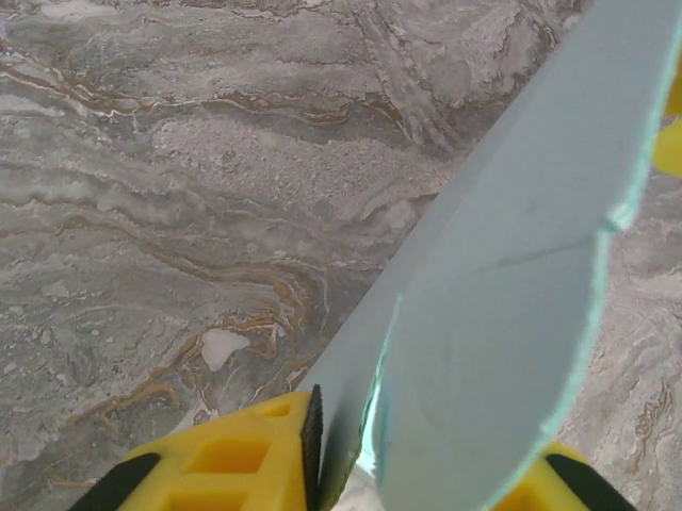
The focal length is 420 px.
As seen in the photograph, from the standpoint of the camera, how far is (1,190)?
19.2 cm

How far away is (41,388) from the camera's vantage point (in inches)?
6.59

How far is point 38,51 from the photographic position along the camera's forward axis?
22.7 centimetres

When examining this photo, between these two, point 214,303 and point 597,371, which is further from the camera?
point 597,371

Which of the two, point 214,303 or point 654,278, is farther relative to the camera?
point 654,278

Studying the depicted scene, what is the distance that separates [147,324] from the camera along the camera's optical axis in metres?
0.19

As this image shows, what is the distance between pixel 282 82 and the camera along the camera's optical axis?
0.28m

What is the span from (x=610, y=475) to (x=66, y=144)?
348mm

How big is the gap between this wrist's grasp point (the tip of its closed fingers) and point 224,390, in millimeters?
115

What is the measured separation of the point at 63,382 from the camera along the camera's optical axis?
0.17m

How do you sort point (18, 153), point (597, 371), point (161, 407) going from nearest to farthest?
point (161, 407), point (18, 153), point (597, 371)

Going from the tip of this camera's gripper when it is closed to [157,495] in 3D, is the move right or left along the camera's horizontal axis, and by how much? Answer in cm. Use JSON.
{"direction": "left", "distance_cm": 2.6}

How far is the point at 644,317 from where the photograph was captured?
0.30 metres

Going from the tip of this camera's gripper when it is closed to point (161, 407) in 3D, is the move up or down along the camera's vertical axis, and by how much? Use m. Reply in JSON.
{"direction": "down", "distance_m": 0.030}

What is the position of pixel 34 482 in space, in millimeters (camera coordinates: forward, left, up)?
(155, 117, -85)

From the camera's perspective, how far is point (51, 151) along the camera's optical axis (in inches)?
8.15

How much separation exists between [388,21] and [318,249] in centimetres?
22.4

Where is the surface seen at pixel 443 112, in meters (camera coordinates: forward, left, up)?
(0.318, -0.075, 0.110)

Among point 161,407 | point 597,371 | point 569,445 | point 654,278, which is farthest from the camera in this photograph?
point 654,278

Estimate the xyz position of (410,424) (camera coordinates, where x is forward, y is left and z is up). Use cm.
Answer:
(6.4, -1.0, -2.6)

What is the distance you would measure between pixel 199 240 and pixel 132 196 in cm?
4.1

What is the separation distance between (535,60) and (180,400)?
41.3cm

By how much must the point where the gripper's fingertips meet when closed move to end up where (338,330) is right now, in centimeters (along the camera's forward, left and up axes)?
(12.7, 0.5, -0.4)

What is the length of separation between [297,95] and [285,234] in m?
0.10

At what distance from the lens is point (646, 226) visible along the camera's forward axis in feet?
1.14

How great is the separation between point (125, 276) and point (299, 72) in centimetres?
17.8

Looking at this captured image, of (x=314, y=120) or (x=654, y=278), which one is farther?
(x=654, y=278)
